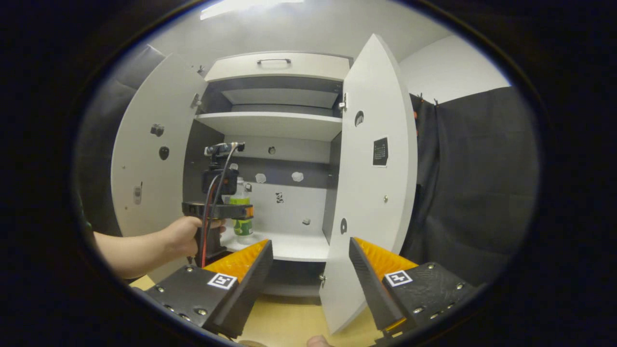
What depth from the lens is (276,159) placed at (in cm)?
65.0

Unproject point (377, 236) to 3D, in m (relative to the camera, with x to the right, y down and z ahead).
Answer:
(0.090, 0.089, 0.177)

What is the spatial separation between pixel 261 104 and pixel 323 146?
0.373 m

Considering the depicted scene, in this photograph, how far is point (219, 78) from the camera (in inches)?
13.85

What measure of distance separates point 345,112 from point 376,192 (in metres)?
0.281

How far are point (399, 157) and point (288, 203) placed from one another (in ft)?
1.851

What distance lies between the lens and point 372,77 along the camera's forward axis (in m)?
0.203

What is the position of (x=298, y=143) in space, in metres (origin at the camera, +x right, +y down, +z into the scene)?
(-0.045, -0.164, 0.654)

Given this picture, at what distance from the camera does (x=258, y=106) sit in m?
0.625

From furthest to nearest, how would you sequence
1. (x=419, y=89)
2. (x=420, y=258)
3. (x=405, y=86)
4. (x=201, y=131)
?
(x=419, y=89) → (x=420, y=258) → (x=201, y=131) → (x=405, y=86)

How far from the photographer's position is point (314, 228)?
66.7cm

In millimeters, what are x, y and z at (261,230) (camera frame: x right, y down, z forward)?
(-198, 251, 592)

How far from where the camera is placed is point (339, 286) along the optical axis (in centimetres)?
26.6

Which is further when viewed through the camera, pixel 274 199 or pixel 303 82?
pixel 274 199

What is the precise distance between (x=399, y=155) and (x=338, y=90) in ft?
1.448

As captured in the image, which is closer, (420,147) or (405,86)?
(405,86)

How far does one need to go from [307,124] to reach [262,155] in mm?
283

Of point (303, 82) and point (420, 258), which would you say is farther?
point (420, 258)

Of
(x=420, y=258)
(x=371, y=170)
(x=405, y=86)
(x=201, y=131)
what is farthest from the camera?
(x=420, y=258)

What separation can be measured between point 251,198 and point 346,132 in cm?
50.2

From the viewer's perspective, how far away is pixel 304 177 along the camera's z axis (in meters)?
0.662

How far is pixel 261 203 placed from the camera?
2.123 feet

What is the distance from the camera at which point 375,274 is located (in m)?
0.075
